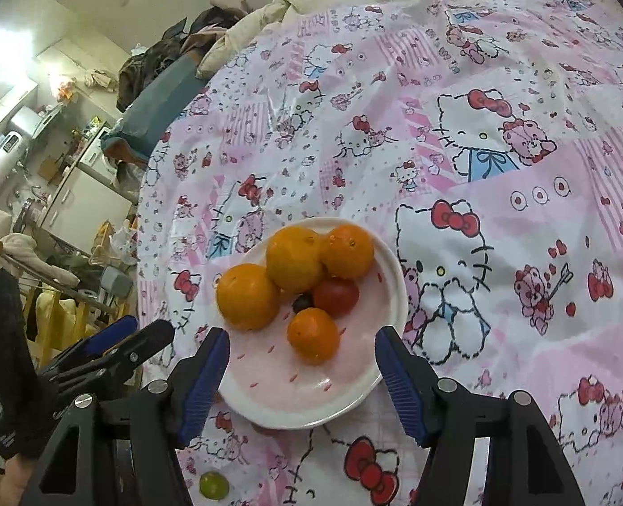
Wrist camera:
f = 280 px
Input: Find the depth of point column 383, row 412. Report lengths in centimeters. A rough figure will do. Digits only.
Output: 17
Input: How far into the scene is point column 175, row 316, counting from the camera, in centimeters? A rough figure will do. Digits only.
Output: 31
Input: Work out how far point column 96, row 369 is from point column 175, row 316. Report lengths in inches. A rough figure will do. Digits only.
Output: 8
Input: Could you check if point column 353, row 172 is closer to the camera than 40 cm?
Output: yes
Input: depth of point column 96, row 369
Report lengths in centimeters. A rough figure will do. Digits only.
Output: 11
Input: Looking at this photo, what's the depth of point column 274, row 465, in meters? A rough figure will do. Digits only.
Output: 0.19
